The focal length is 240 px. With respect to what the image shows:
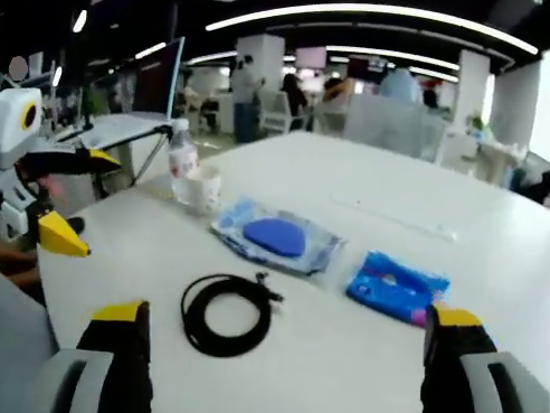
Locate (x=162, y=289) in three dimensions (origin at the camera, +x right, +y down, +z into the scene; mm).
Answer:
(-154, 114, 285)

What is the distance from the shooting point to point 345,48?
4639 mm

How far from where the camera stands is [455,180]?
2.232 feet

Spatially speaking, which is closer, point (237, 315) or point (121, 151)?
point (237, 315)

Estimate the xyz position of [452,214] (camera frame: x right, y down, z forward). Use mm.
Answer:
(442, 22, 473)

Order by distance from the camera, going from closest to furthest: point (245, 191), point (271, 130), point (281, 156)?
point (245, 191)
point (281, 156)
point (271, 130)

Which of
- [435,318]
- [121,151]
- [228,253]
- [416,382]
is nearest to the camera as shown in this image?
[435,318]

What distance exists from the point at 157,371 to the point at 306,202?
1.393 feet

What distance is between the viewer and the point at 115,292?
0.265 m

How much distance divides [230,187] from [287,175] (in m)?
0.166

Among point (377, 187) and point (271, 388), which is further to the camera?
point (377, 187)

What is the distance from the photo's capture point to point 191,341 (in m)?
0.221

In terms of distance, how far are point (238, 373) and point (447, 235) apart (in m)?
0.461

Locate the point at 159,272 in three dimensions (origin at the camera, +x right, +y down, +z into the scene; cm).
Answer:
(-17.2, 9.8, 31.2)

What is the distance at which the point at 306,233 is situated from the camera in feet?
1.298

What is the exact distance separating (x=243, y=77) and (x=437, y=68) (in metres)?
4.760

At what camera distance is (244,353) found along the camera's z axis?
0.705 feet

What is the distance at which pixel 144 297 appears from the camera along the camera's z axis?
0.269 m

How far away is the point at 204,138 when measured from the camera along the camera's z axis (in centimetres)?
400.7

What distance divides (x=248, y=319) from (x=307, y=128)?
3117mm

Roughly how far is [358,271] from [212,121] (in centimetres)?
454.6

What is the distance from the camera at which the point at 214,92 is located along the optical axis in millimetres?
4370

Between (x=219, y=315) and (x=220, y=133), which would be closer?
(x=219, y=315)
